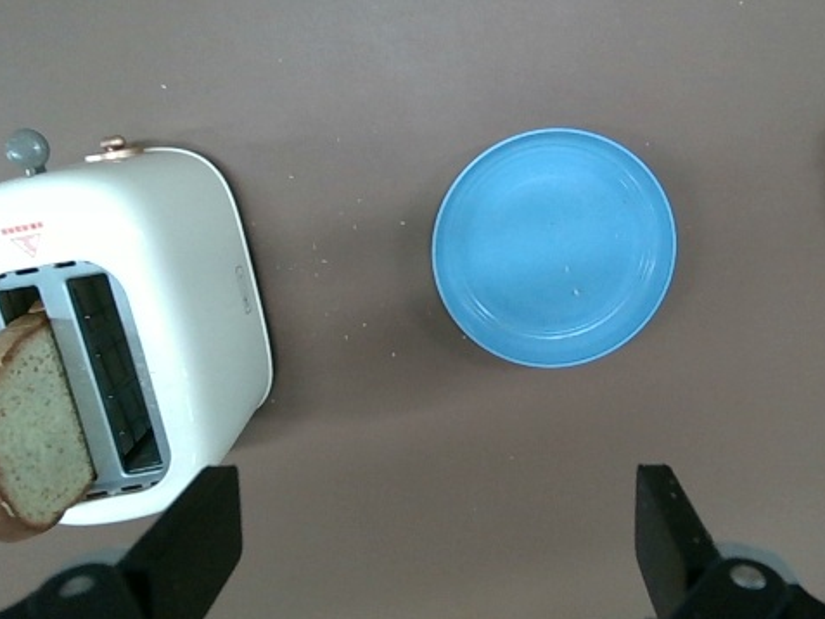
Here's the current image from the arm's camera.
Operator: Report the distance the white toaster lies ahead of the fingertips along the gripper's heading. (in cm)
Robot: roughly 22.7 cm
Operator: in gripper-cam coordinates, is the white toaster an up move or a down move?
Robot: up
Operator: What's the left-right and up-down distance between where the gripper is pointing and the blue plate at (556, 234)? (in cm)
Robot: 7.0 cm right, 2.0 cm up
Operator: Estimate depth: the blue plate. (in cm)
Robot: roughly 55.5 cm
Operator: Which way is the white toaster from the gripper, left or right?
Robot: left
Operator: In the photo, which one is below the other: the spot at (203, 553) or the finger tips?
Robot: the spot at (203, 553)
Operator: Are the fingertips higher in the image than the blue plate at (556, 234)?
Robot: no
